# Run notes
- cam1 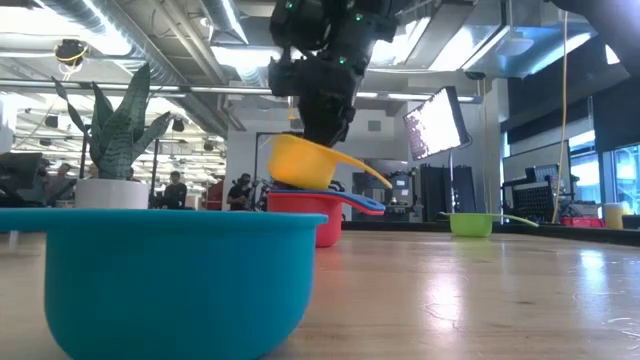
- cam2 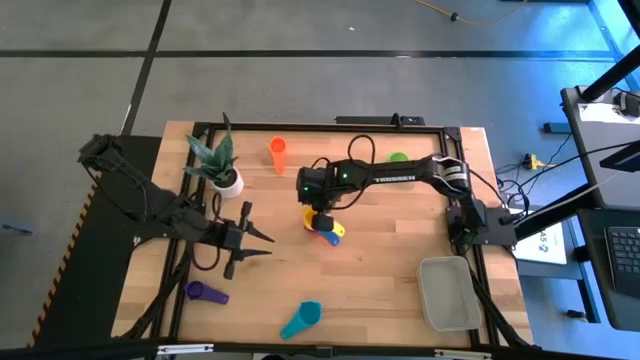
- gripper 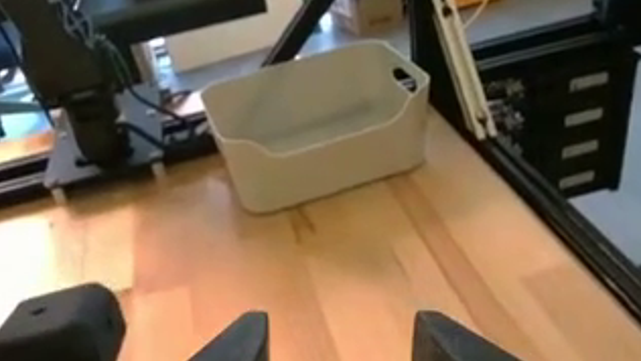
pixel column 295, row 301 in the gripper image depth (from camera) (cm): 49.0
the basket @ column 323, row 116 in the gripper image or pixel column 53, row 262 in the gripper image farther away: basket @ column 323, row 116 in the gripper image
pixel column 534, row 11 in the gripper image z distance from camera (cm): 298.2
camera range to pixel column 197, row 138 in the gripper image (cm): 69.7
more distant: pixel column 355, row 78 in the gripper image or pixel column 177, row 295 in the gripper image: pixel column 355, row 78 in the gripper image
